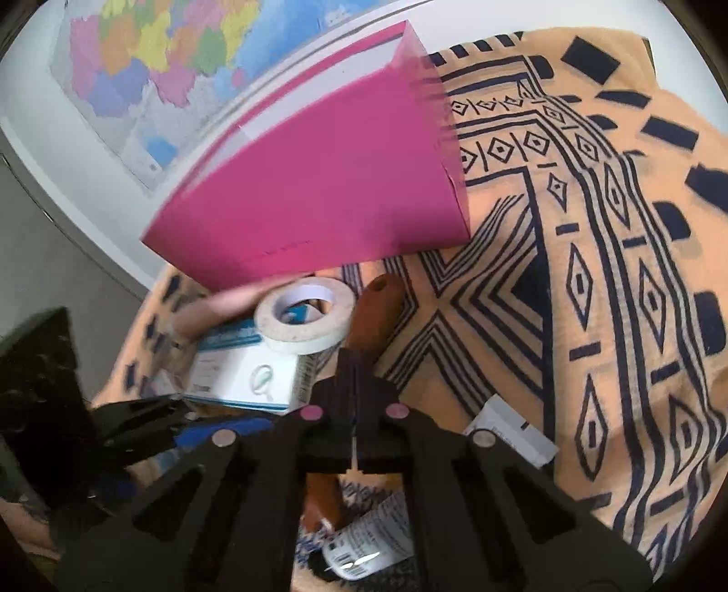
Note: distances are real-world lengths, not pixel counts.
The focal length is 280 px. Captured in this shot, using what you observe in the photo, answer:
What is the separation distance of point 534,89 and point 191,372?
17.39 inches

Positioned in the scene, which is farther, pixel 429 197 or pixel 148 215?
pixel 148 215

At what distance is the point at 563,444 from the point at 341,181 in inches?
5.96

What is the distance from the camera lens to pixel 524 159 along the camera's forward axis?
16.0 centimetres

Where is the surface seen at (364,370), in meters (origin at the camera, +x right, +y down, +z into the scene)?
(0.004, 0.032, 0.104)

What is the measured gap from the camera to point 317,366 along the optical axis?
0.509 feet

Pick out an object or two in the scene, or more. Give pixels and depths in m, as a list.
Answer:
- patterned cloth (587, 254): 0.102 m

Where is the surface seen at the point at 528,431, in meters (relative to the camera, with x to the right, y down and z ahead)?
(0.066, 0.054, 0.081)

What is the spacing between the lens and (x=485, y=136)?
0.197 meters

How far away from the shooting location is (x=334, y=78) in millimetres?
271

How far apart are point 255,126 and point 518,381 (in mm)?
430

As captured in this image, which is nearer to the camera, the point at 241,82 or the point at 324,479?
the point at 324,479

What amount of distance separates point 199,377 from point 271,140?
6.78 inches

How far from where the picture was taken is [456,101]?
0.815ft

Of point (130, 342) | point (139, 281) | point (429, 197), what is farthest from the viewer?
point (139, 281)

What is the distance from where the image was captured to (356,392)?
93mm

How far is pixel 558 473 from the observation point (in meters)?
0.064

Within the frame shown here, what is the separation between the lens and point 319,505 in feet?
0.312
